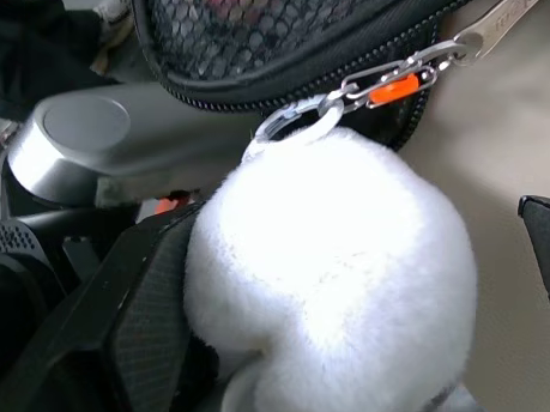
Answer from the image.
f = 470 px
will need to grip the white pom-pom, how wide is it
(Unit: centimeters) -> roughly 4.5 centimeters
